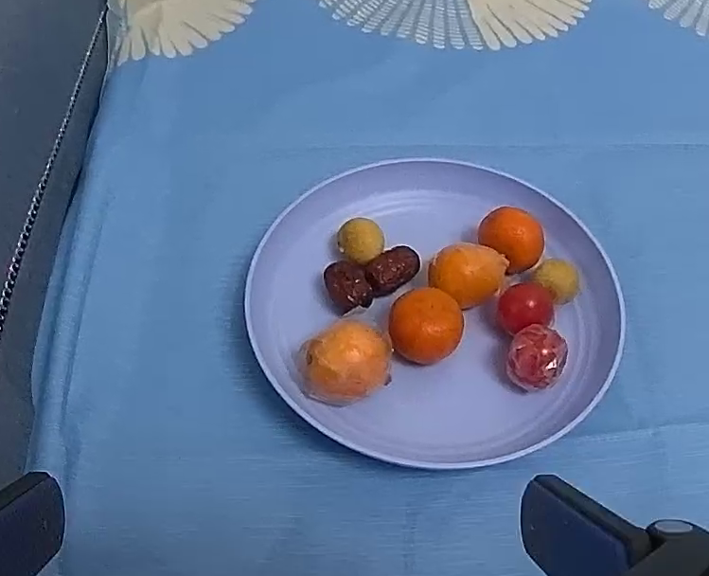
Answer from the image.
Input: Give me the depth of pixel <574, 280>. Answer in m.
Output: 0.372 m
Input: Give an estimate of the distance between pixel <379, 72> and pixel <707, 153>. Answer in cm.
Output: 25.2 cm
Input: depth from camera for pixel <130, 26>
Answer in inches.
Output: 22.1 in
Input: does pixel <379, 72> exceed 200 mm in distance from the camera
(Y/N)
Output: Y
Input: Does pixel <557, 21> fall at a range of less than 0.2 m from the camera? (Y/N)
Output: N
